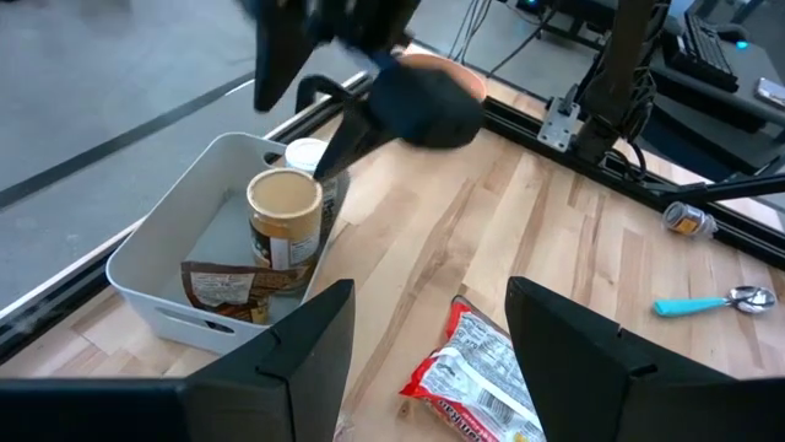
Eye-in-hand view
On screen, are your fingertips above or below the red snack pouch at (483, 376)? above
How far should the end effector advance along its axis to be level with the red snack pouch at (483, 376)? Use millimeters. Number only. 176
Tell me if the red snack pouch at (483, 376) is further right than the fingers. yes
